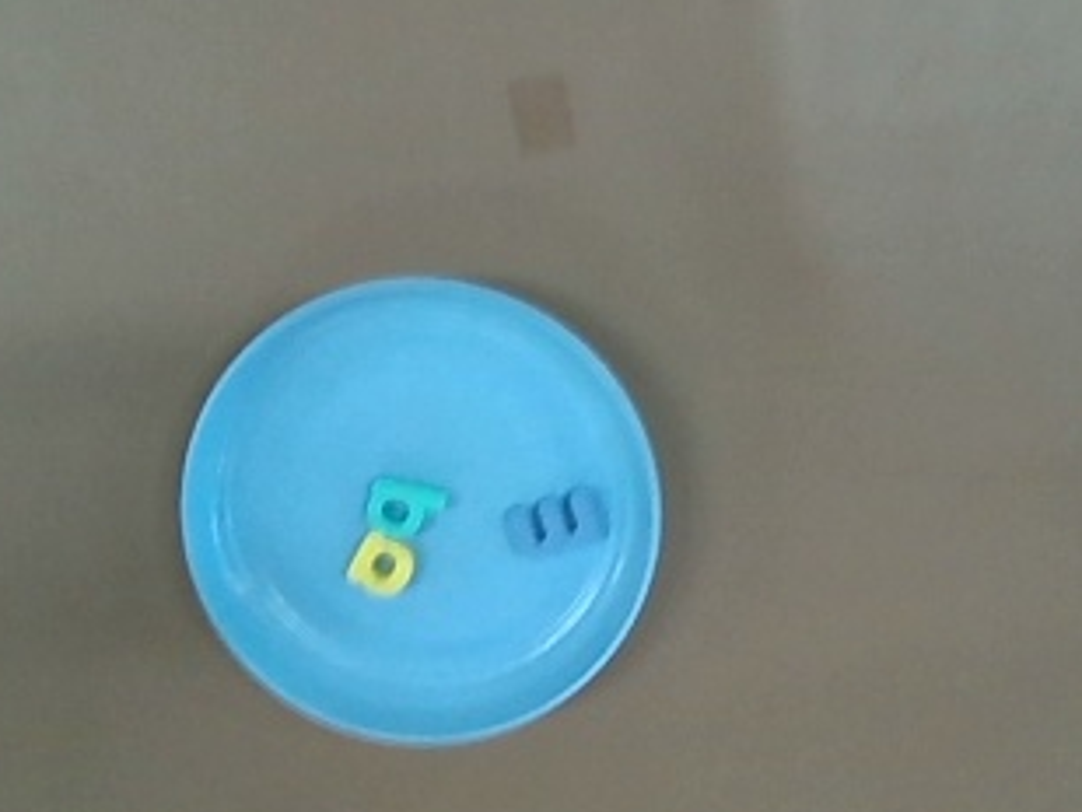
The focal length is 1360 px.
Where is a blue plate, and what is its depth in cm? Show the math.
Position in the image: (288, 575)
Opposite edges: (180, 511), (663, 511)
Apparent size = 663 − 180 = 483 px
Real size ≈ 19.9 cm
Depth = focal length × real size ÷ apparent size = 1360 × 19.9 ÷ 483 = 56.0 cm
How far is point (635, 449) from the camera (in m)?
0.56
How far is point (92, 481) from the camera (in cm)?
58.5
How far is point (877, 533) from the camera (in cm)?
58.2
